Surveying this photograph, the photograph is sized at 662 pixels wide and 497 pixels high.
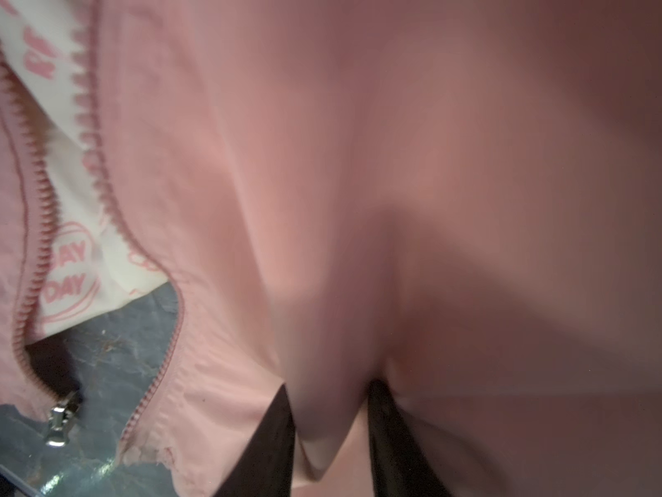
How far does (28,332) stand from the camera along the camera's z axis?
131mm

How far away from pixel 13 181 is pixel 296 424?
126 millimetres

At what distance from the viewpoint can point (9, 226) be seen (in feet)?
0.347

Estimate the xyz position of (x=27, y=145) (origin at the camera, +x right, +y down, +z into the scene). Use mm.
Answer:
(-103, -33, 94)

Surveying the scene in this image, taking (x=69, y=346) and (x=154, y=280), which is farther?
(x=69, y=346)

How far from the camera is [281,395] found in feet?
0.284

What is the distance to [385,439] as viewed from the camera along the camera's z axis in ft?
0.229

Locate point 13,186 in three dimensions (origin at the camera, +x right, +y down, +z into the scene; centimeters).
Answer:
(-11.4, -2.1, 10.0)

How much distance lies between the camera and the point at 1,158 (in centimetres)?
9.5

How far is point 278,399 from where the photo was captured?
84mm

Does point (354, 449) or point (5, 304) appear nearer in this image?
point (354, 449)

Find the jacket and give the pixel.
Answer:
[468, 172]

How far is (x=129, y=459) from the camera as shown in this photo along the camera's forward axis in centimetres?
15.5

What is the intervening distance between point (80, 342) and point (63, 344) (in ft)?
0.048

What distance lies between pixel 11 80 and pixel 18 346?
0.117 meters

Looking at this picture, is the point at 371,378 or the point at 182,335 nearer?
the point at 371,378

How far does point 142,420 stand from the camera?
0.138m

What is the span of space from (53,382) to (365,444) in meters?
0.189

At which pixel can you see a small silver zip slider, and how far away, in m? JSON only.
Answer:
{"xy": [61, 419], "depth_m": 0.164}
